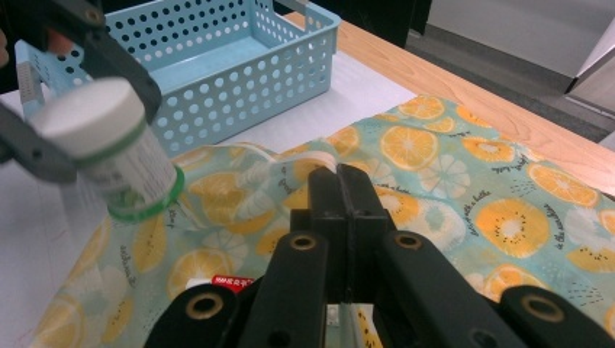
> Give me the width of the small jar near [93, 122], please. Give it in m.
0.032 m.
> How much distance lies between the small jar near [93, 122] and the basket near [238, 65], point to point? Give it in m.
0.187 m.
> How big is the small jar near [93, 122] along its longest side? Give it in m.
0.063 m.
